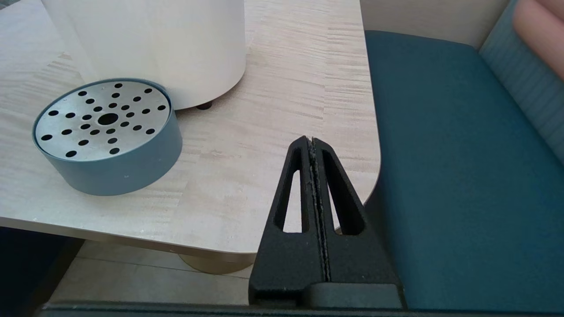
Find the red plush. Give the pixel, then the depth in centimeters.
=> No red plush visible
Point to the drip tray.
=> (x=106, y=141)
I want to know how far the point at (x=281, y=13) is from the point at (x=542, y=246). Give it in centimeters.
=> 70.7 cm
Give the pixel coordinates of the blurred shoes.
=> Can't see any blurred shoes
